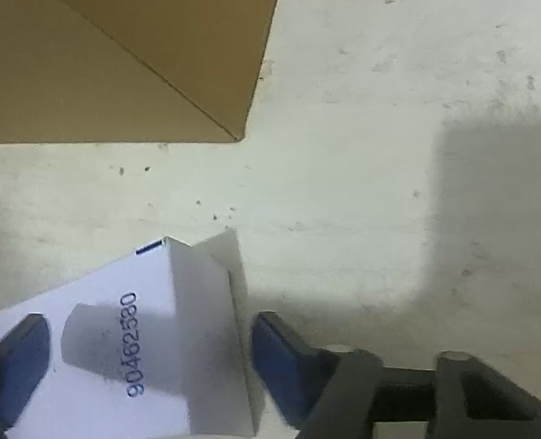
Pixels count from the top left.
is the white carton at pixel <127, 352> nearer to camera compared to the spot at <69, 227> yes
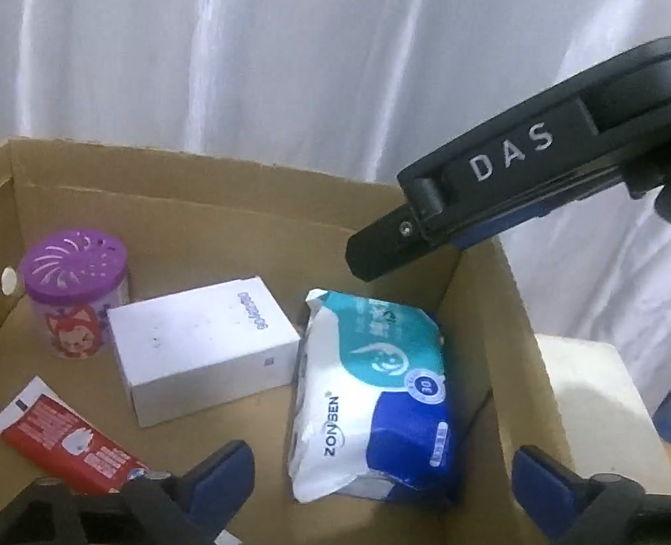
is the red tube at pixel <64, 442> nearer to camera compared to the cardboard box at pixel <223, 196> yes
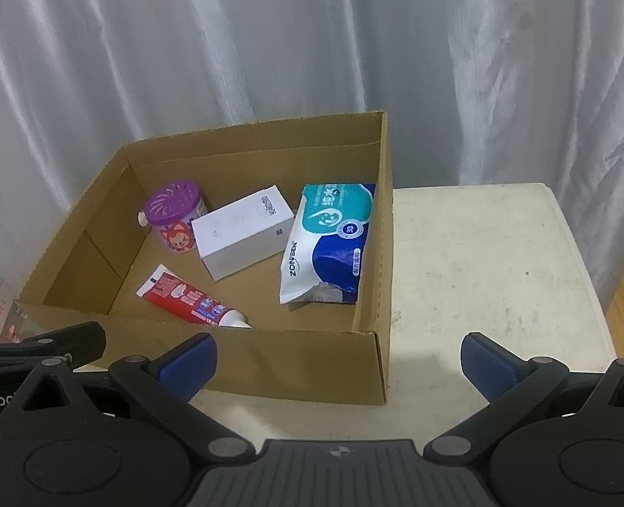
is the white worktop at pixel <487, 264> nearer to camera compared to the curtain at pixel <291, 23> yes
